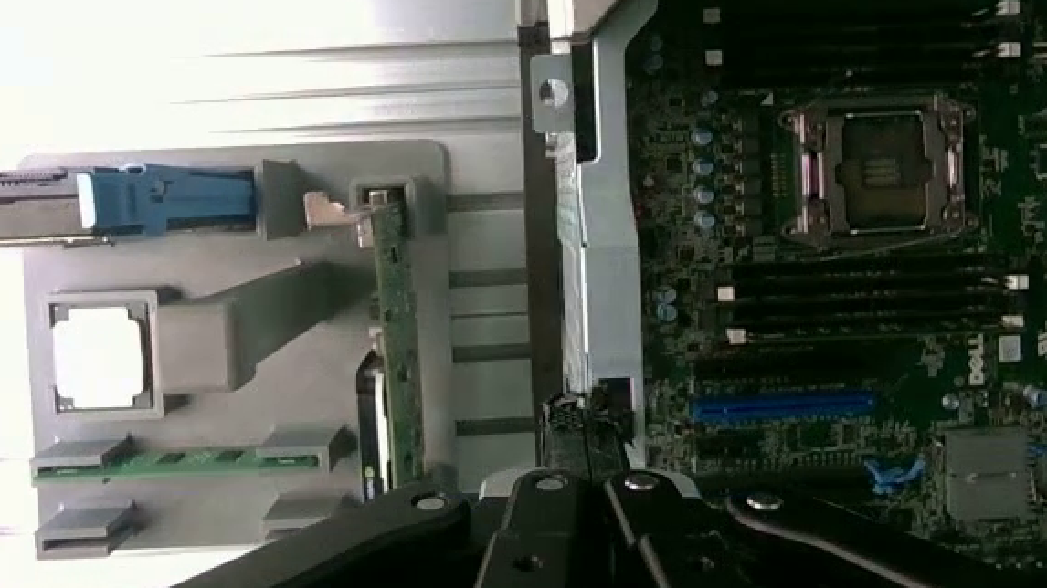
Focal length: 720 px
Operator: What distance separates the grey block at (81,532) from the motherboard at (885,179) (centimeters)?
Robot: ~43.4 centimeters
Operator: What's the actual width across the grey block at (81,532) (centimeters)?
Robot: ~2.5 centimeters
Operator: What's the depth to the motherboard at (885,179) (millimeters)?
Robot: ~361 millimeters
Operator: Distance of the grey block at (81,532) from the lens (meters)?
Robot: ~0.347 meters
